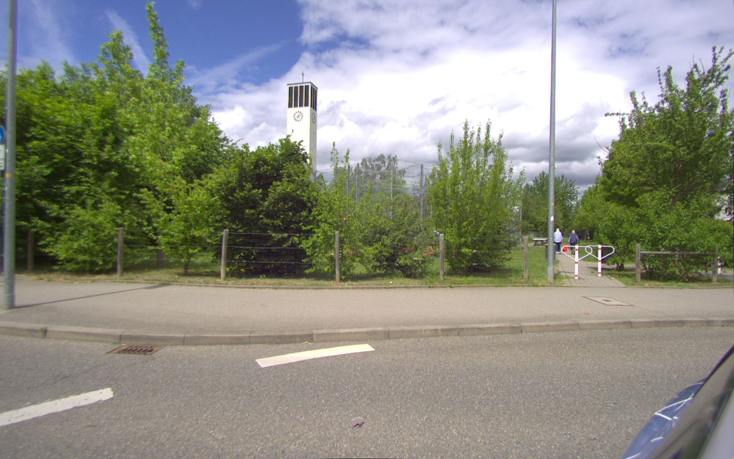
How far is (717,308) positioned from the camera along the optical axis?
22.3ft

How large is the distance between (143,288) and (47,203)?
3548mm

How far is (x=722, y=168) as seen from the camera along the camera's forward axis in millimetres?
10711

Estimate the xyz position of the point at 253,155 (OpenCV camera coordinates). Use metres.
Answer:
(-2.54, -1.57, 8.86)

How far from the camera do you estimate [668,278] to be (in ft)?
35.1

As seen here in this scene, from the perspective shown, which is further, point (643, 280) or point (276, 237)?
point (643, 280)

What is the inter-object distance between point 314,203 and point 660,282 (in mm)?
8890

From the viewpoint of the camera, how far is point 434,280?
8.59 meters

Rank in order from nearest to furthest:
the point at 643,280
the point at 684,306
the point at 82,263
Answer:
the point at 684,306
the point at 82,263
the point at 643,280

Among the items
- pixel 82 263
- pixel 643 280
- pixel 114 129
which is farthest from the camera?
pixel 114 129

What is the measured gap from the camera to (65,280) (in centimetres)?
818

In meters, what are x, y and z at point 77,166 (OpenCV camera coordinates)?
(-6.79, -1.33, 9.04)

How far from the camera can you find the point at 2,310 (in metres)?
5.43

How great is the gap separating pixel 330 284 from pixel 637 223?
962 centimetres

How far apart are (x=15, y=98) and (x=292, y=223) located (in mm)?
5058

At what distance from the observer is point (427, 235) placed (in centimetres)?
1011

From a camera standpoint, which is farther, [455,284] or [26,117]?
[26,117]

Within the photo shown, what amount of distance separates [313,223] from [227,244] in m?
2.63

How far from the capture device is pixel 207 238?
8.39m

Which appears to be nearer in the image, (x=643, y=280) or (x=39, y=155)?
(x=39, y=155)

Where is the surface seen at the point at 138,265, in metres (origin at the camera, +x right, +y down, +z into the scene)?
(-6.41, 1.11, 10.87)

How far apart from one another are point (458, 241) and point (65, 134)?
9729 millimetres

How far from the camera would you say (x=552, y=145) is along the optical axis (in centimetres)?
936
